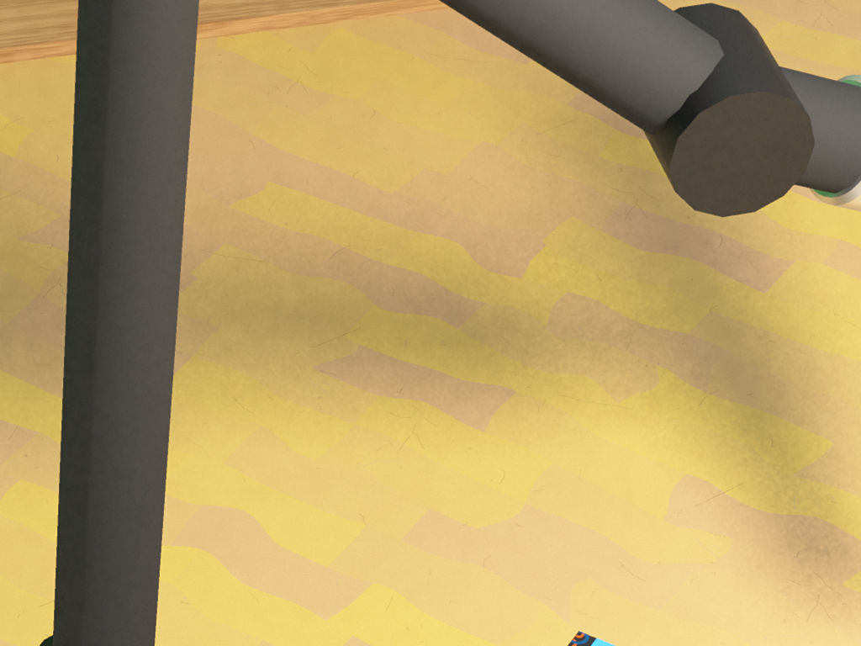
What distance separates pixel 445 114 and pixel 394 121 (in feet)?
0.119

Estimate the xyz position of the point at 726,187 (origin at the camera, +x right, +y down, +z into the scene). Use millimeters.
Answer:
(127, -58, 1261)

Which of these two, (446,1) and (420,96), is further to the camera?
(420,96)

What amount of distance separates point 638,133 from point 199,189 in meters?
0.309

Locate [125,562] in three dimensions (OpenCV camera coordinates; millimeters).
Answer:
(-141, 111, 1360)

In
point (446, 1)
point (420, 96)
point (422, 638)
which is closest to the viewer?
point (446, 1)

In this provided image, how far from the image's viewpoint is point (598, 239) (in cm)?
195.7

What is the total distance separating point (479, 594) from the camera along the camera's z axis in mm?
1696

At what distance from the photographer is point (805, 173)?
4.226ft

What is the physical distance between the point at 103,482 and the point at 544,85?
0.838 metres

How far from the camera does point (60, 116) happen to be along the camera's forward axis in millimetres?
2070

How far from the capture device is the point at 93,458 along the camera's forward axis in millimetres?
1321

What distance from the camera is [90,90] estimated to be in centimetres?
120.8

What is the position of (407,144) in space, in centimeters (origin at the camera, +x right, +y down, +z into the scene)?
(-1.6, -12.4, 204.2)

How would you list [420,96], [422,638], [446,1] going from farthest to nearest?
[420,96]
[422,638]
[446,1]

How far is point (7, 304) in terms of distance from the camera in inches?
75.01

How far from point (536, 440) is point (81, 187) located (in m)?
0.612

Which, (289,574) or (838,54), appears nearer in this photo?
(289,574)

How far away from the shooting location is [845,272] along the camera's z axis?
6.325 ft

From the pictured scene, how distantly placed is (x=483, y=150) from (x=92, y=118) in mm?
840

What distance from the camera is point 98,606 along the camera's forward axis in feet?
4.511

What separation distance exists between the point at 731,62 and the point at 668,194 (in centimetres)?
74.7

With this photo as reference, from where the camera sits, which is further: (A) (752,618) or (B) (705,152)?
(A) (752,618)
